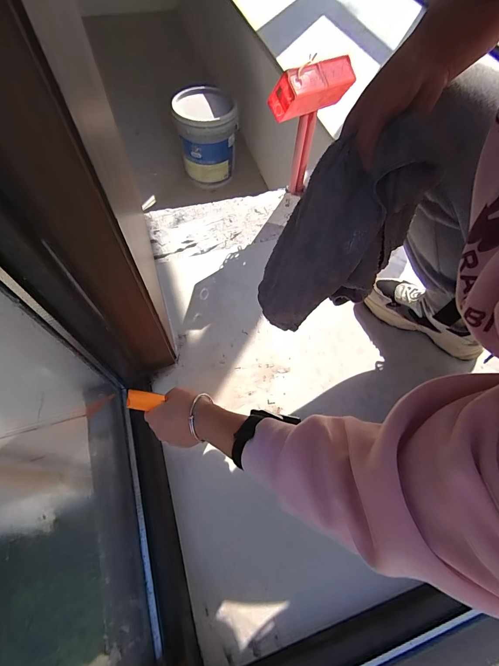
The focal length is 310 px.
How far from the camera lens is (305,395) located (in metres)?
0.59

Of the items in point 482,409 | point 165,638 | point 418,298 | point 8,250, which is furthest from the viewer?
point 418,298

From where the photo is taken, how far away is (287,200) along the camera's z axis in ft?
2.81

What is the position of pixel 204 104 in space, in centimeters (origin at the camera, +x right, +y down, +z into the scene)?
(-21.4, -109.1, 148.0)

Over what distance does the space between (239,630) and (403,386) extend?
1.553 ft

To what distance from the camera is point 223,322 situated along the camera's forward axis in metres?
0.65

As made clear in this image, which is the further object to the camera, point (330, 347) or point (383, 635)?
point (330, 347)

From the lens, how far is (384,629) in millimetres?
426

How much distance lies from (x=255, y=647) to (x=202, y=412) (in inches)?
13.32

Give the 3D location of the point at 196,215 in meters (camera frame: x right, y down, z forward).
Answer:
(-0.140, -0.312, 0.823)

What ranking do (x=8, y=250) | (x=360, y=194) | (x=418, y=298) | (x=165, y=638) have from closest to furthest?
(x=8, y=250) < (x=360, y=194) < (x=165, y=638) < (x=418, y=298)

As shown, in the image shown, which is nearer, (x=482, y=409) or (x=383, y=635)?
(x=482, y=409)

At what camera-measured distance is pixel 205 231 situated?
80.0 centimetres

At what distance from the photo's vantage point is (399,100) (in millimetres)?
288

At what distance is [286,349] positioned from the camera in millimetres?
628

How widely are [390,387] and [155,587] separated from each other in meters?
0.50

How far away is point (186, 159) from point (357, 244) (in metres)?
1.50

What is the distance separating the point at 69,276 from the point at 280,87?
549 mm

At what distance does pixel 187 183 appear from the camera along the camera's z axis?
5.852 ft

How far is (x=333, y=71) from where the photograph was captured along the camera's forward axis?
610 millimetres

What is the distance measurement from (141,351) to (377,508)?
1.316ft

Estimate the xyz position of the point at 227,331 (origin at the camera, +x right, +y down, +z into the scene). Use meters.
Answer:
(-0.046, -0.004, 0.647)

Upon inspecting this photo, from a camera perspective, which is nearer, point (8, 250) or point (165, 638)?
point (8, 250)
